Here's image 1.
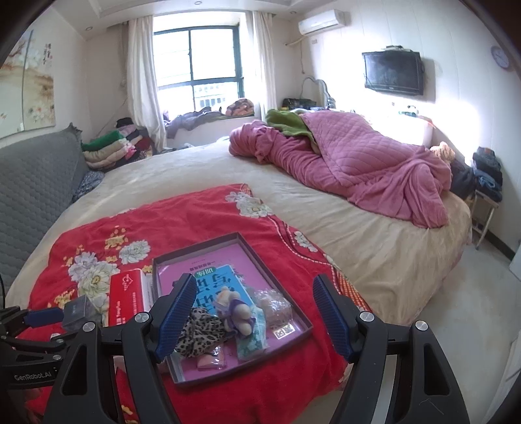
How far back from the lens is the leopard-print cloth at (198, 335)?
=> It's roughly 10.0 in from the lens.
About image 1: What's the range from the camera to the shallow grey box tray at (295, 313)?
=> That's 12.4 in.
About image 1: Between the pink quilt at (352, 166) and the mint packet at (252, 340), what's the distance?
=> Around 27.4 in, point to point.
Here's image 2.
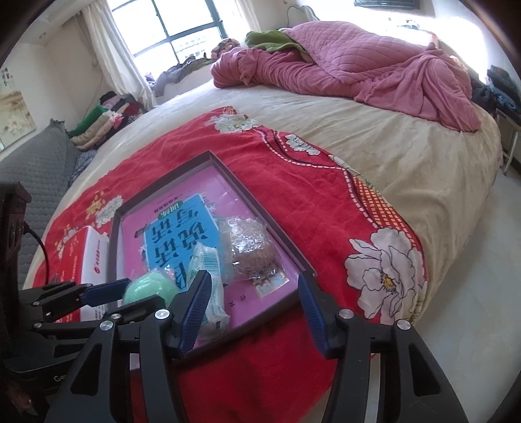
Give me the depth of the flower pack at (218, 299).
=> Looks like 5.6 in.
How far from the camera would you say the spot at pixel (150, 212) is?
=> Looks like 12.9 in.
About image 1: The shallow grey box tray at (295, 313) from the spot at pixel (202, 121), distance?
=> The distance is about 118.8 in.
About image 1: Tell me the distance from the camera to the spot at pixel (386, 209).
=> Depth: 22.8 in.
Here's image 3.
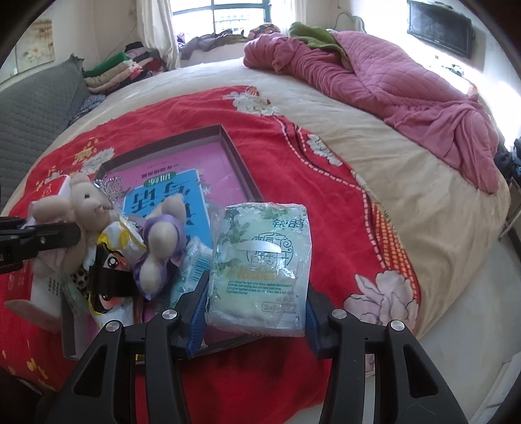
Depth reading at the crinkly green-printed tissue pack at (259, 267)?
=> 3.9 in from the camera.
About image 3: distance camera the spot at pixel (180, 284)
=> It's about 4.6 in away.
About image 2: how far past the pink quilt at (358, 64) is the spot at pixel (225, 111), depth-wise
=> Something like 7.2 in.
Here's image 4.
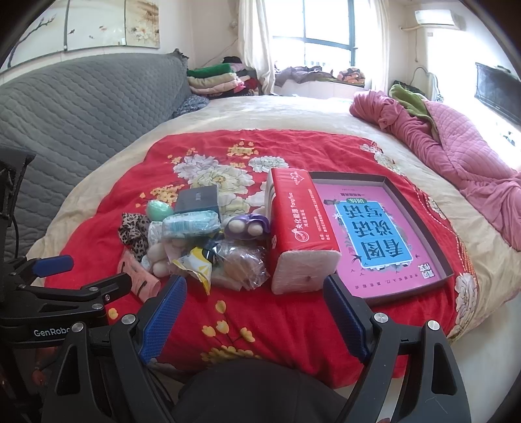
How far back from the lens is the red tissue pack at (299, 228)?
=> About 9.0 in from the camera.
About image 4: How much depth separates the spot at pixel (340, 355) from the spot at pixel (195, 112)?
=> The spot at pixel (195, 112) sits 39.0 in further back.
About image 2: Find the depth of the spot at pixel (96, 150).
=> 49.4 in.
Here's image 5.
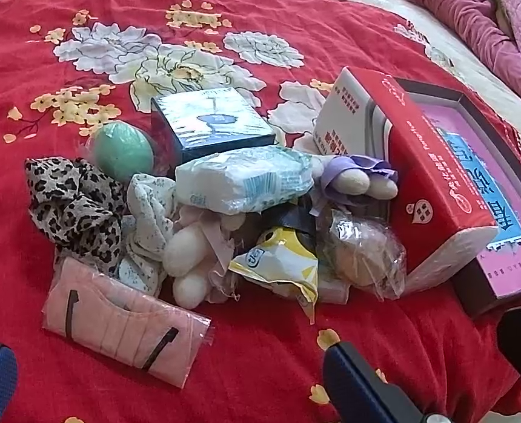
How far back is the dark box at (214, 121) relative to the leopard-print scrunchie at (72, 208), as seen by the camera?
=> 2.8 in behind.
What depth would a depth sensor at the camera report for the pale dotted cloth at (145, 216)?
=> 8.1 in, roughly.
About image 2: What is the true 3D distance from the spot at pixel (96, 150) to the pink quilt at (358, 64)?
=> About 75.6 in.
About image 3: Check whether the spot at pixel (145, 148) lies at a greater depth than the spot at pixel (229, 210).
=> Yes.
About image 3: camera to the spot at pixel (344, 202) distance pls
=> Approximately 8.6 in.
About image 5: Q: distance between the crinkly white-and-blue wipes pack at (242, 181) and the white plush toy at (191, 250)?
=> They're about 1.9 in apart.
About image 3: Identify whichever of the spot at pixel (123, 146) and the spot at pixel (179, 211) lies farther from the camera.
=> The spot at pixel (123, 146) is the more distant one.
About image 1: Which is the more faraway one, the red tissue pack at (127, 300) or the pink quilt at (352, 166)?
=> The pink quilt sits farther back.
